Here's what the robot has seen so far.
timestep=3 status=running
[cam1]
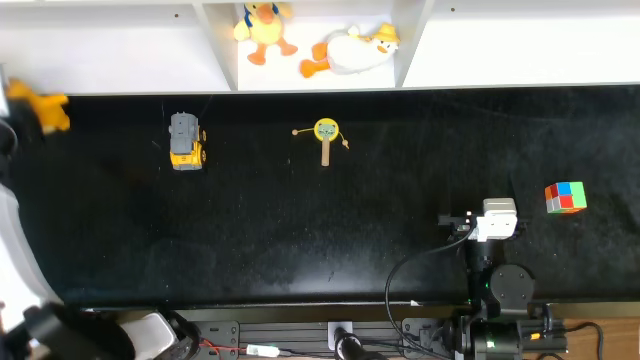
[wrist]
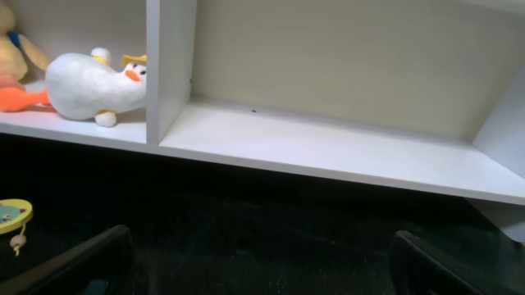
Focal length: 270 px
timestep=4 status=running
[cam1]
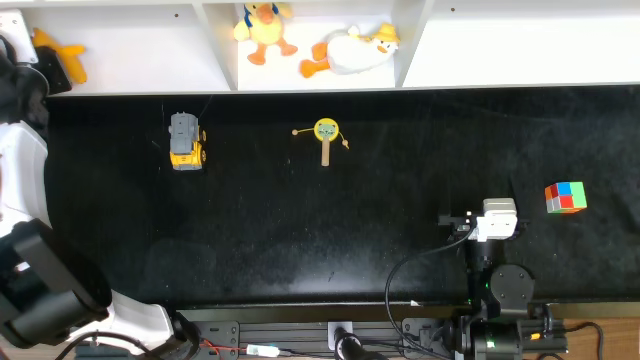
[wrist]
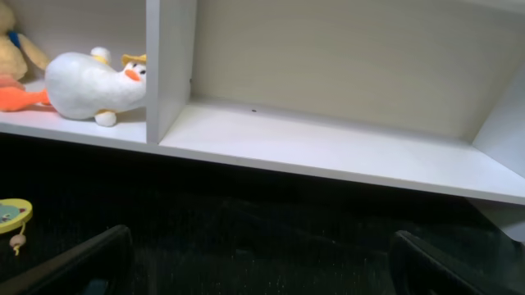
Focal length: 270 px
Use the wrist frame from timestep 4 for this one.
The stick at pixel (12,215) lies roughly 31.3 centimeters from the fingertips.
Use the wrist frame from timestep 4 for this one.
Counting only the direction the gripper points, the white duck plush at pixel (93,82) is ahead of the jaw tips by 22.7 centimeters.
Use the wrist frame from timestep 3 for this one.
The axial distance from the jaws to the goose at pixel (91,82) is 22.7 centimeters.
